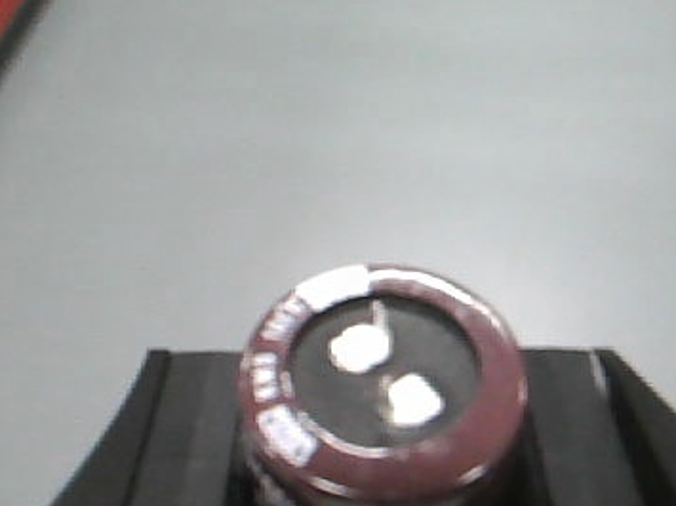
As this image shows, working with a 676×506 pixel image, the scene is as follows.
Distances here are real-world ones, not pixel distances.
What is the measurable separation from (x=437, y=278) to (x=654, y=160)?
5.055 feet

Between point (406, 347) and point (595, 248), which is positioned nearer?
point (406, 347)

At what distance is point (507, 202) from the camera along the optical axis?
1507 millimetres

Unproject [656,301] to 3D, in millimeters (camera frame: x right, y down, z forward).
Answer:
(469, 71, 1387)

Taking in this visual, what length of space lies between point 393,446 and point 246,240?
137.4 cm

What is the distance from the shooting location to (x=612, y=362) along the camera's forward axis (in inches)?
4.86

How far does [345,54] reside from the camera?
1.733 m

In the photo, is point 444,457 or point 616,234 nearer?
point 444,457

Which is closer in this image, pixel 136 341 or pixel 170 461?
pixel 170 461

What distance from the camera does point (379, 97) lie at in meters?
1.662

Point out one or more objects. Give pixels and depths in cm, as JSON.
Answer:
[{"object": "cylindrical capacitor", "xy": [379, 432], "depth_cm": 10.7}, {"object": "grey floor", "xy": [532, 23], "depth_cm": 179.7}]

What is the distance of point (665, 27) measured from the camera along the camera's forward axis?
1788 mm

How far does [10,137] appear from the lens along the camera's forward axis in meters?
1.609

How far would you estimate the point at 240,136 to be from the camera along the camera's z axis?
1.606 meters

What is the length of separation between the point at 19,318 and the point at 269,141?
19.06 inches

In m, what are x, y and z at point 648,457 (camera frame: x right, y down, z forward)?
(0.034, 0.022, 0.105)

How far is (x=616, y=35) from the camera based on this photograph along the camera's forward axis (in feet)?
5.834

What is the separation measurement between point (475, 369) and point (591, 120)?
158.7 cm
